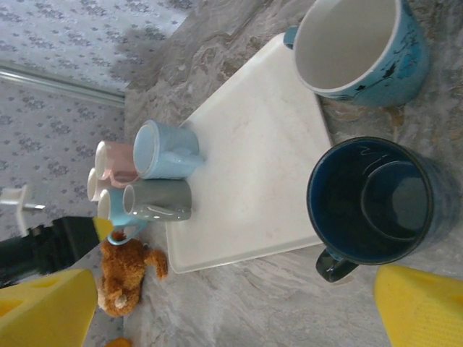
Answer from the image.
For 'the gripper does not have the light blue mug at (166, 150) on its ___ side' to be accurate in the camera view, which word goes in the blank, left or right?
right
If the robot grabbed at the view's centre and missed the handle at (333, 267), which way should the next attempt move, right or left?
right
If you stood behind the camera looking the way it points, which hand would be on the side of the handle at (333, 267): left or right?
right
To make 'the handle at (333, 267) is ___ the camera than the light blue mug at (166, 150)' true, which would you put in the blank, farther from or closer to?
closer to
